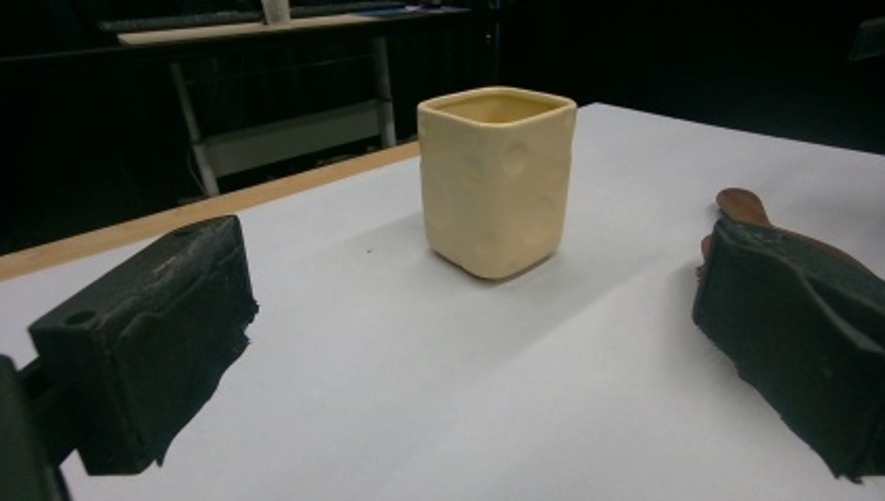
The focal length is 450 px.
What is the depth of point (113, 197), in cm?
140.2
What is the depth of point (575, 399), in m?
0.224
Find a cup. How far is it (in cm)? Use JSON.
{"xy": [495, 130], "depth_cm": 24.9}
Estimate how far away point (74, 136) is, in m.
1.325
